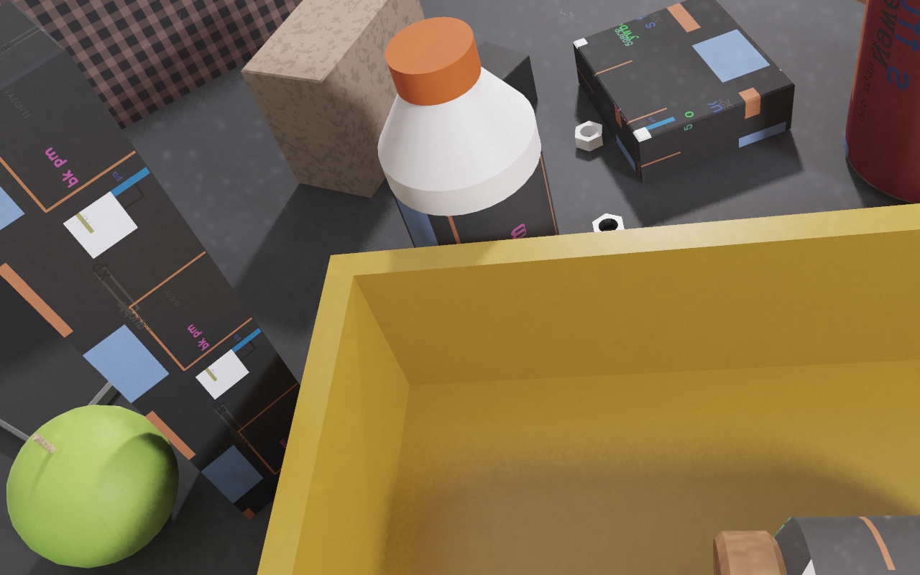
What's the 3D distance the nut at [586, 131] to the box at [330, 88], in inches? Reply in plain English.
Around 5.0 in.
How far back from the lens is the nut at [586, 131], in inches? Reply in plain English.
16.4 in or so.
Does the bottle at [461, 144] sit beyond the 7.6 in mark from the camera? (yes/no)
yes
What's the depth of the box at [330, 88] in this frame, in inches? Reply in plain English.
I'd estimate 14.9 in.
